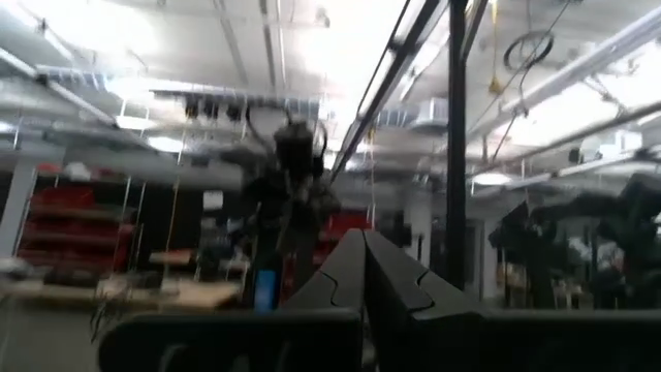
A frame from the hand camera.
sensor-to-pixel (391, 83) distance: 2.56 m
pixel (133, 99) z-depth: 4.60 m
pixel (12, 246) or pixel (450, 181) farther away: pixel (12, 246)
